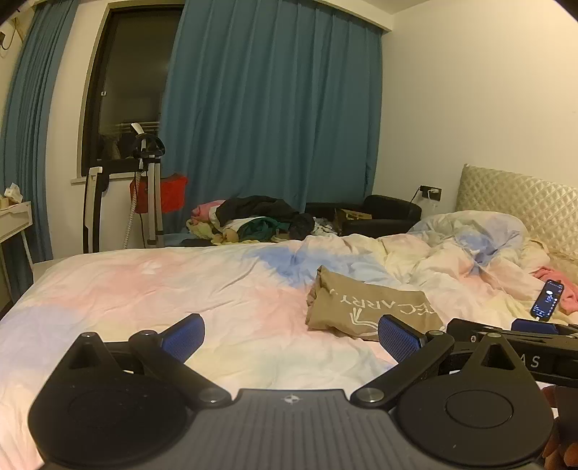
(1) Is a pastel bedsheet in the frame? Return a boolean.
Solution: true
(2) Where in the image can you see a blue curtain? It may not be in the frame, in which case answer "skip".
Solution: 275,119
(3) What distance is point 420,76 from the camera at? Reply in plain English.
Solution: The photo places point 420,76 at a depth of 6.1 ft.
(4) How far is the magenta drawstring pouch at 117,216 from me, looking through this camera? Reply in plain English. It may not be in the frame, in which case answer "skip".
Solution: skip
